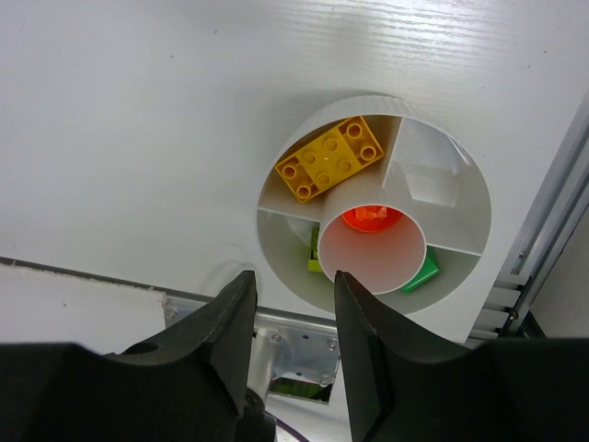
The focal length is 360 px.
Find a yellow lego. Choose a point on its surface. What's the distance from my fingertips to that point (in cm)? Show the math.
Where the fingertips would meet: pixel (294, 278), depth: about 14.9 cm
Yellow lego: pixel (329, 158), depth: about 22.7 cm
Ahead = object depth - fingertip depth = 22.7 - 14.9 = 7.8 cm
Right of the fingertips: about 2.1 cm
Down from the fingertips: about -6.3 cm
Distance = sqrt(ahead^2 + right^2 + down^2) = sqrt(7.8^2 + 2.1^2 + (-6.3)^2) = 10.2 cm
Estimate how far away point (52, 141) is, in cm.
33.1
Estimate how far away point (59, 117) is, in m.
0.32
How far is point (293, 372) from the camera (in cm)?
39.1
